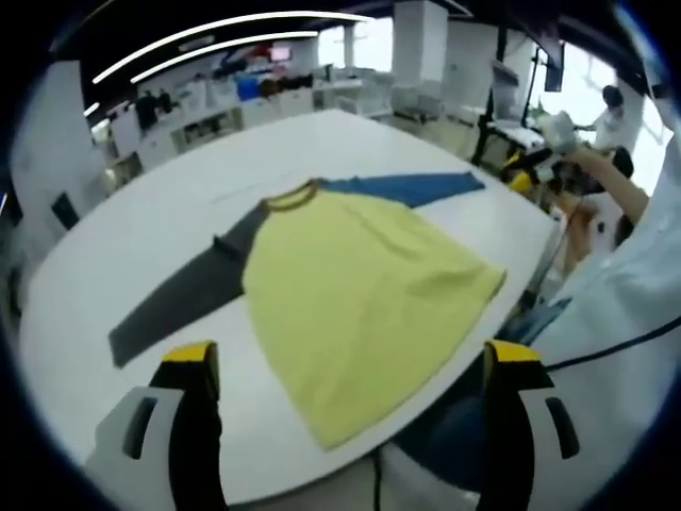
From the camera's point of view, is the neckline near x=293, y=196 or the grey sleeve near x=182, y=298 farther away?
neckline
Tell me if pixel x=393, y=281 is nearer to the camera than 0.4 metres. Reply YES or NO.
YES
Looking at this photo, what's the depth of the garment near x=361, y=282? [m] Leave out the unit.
0.320
